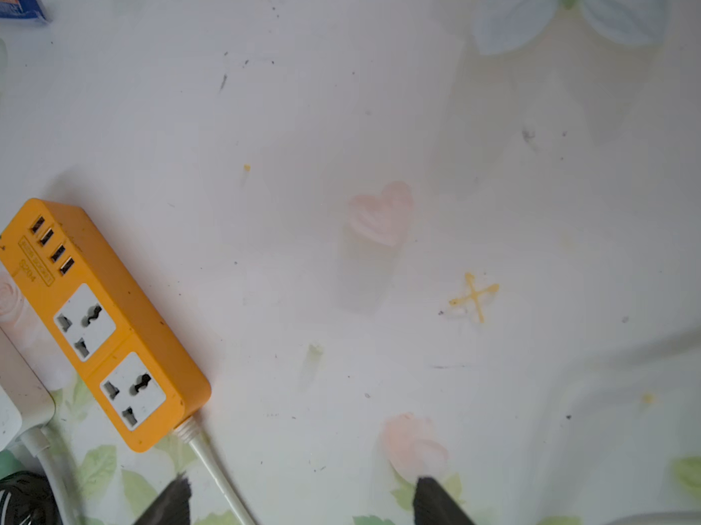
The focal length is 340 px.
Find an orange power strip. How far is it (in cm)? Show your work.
Pixel: (142, 375)
Endpoints: (21, 208), (176, 425)
Apparent size = √((176 − 21)² + (425 − 208)²) = 267 px
Actual size ≈ 16.1 cm
Depth = focal length × actual size / apparent size = 340 × 16.1 / 267 = 20.5 cm
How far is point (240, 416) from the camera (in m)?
0.223
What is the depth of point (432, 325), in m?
0.194
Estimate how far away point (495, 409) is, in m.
0.191
